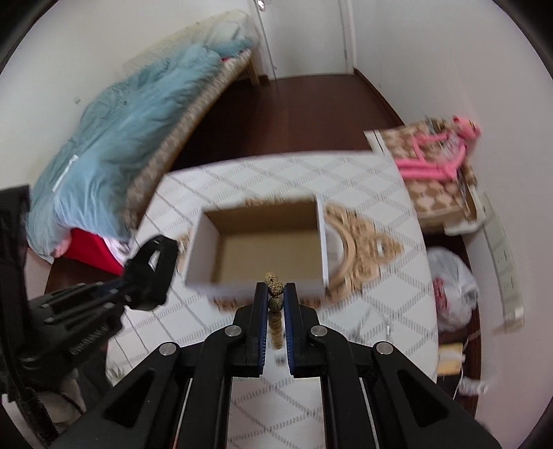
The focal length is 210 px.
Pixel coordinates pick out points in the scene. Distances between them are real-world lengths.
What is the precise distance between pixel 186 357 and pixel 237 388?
0.237m

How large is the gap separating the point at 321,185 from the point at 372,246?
0.485 ft

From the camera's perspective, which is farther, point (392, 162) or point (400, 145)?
point (400, 145)

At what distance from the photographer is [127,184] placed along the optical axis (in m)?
0.488

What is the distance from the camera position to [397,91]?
3.147 ft

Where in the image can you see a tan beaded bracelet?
(274, 288)

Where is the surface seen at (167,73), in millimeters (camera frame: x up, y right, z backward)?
(1278, -849, -1154)

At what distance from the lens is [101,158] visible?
1.323 feet

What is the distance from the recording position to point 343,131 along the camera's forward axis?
3.828ft

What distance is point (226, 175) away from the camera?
448 mm

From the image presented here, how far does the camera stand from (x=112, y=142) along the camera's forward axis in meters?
0.450

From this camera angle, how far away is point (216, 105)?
5.756 feet

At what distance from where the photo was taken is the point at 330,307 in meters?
0.270

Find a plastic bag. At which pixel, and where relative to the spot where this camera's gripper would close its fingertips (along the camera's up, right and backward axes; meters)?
[452,286], offset (-0.116, 0.522, -0.320)

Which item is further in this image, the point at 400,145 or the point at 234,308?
the point at 400,145

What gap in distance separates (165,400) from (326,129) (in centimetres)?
141.2

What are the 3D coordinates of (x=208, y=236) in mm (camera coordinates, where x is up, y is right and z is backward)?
(-2, -104, -322)

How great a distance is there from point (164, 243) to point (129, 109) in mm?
1155

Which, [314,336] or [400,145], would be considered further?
[400,145]
